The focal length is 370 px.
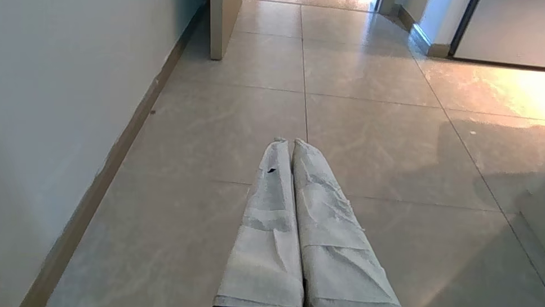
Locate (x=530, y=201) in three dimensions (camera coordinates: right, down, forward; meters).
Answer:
(0.793, 0.150, 1.157)

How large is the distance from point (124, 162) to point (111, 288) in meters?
0.45

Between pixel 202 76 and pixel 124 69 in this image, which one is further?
pixel 202 76

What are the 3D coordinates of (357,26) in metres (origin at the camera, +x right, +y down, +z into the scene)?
(0.525, -0.790, 2.359)

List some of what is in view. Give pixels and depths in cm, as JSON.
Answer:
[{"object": "wall", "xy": [6, 102], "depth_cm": 61.4}]

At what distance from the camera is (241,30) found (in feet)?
6.95

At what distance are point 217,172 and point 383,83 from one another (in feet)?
3.32

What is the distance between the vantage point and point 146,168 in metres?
1.14

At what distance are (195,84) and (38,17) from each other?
0.91 meters

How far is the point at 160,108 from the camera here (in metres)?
1.41

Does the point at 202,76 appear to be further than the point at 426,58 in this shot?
No

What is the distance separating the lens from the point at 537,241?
109.7cm

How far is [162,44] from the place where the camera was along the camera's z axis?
150.4 centimetres

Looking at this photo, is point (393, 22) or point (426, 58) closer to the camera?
point (426, 58)

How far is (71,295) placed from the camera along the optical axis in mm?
794

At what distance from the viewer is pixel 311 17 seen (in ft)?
7.90

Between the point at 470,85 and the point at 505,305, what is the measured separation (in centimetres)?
125.6

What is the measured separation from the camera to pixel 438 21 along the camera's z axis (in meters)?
2.04
